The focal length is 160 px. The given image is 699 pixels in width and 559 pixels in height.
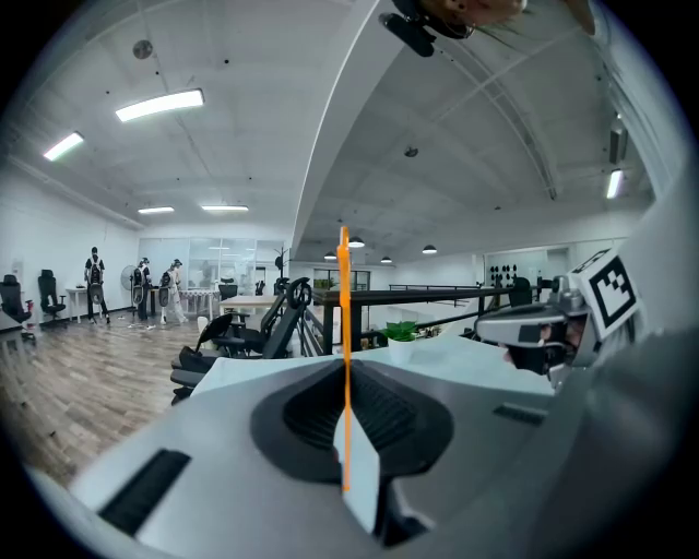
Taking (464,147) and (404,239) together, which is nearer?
(464,147)

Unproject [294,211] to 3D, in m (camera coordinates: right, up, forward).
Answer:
(-1.766, 2.231, 5.040)

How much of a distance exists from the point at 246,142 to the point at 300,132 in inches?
41.83

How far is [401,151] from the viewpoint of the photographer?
264.5cm

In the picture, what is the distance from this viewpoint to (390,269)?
23.599 feet

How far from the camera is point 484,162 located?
2.46m

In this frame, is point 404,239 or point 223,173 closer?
point 223,173

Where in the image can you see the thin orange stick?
(345, 349)

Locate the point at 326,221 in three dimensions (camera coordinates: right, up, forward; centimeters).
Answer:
(-75.6, 198.2, 541.0)

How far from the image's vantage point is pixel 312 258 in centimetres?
658.3

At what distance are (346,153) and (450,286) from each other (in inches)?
223.76

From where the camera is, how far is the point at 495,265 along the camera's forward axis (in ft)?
17.69

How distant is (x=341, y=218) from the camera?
535.9 cm

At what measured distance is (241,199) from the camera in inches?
166.28

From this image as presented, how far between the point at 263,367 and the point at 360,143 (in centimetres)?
348.8

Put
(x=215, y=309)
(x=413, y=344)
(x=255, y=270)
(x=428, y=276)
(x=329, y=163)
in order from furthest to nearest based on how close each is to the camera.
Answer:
(x=428, y=276), (x=255, y=270), (x=215, y=309), (x=329, y=163), (x=413, y=344)

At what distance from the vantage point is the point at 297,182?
384.1cm

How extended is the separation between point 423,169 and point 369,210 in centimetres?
212.3
